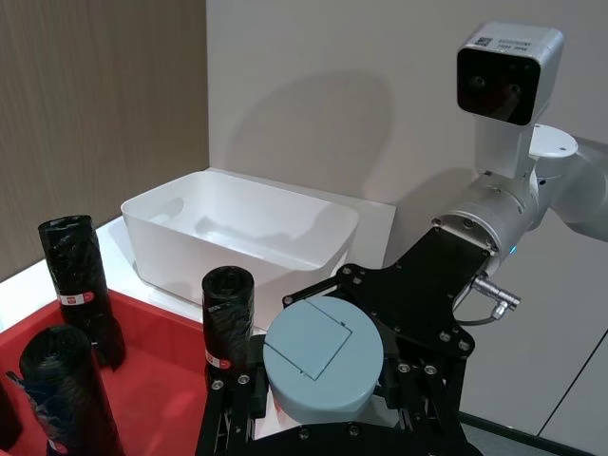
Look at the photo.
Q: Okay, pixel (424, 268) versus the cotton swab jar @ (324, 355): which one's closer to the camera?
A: The cotton swab jar @ (324, 355)
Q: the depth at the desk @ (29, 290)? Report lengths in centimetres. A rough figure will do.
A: 51 centimetres
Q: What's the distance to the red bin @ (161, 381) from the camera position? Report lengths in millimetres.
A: 392 millimetres
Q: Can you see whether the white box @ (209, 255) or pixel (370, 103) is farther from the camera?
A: Pixel (370, 103)
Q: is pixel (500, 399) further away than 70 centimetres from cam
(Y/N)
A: Y
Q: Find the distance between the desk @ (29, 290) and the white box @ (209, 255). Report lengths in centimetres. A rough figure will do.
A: 27 centimetres
